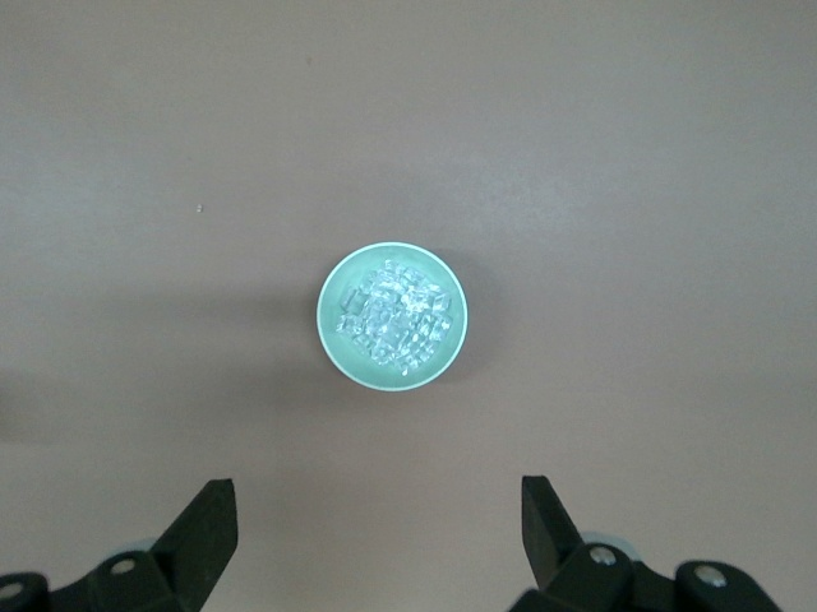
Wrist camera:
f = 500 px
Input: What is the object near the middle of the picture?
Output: It is a small, round, pale green bowl or cup with clear, shiny pieces in it.
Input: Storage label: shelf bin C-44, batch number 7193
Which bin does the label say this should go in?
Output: Bin C-44
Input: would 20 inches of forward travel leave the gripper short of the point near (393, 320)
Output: Nope.
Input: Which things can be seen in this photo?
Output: A pale green round container of clear pieces, a plain greyish surface, and two black gripper fingers.
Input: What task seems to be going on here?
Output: Possibly picking up or pouring a small container
